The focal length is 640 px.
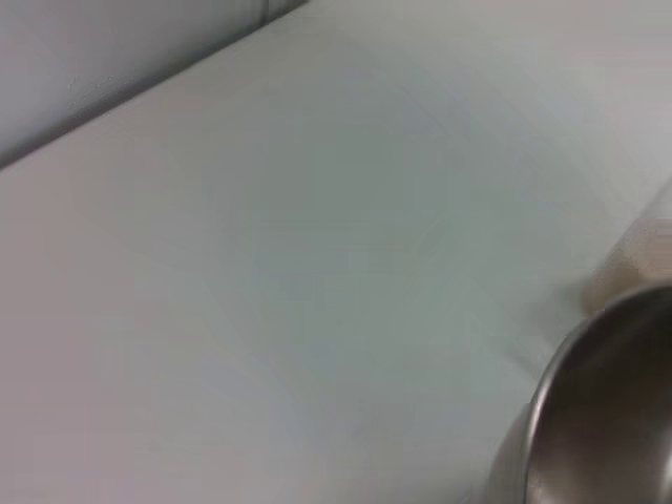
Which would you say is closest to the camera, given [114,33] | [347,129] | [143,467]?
[143,467]

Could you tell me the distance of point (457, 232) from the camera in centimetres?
36.4

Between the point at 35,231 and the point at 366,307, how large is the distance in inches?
6.50

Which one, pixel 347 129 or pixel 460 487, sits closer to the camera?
pixel 460 487

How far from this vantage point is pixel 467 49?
18.54 inches

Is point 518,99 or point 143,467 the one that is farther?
point 518,99

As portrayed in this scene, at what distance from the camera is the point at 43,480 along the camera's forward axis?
0.25m

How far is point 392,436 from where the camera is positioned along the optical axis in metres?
0.28

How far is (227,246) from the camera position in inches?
12.93

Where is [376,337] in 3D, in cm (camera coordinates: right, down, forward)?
(2.3, 4.1, 31.3)

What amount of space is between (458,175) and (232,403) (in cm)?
20.0

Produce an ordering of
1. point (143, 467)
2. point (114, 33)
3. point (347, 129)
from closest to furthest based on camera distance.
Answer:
point (143, 467)
point (114, 33)
point (347, 129)

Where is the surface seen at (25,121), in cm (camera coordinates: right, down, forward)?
(-15.4, -6.8, 32.9)

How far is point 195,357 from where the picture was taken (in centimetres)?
29.0

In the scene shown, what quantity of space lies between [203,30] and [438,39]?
0.17 metres

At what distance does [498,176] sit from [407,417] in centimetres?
17.7

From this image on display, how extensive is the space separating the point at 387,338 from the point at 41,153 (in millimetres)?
202

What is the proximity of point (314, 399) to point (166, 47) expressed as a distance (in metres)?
0.23

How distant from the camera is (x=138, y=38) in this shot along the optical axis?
0.36 meters

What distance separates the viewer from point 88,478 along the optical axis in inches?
9.91

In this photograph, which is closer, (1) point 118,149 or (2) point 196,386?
(2) point 196,386

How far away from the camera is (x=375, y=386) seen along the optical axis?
0.30 m

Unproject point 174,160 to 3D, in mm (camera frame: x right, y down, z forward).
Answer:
(-85, -52, 354)
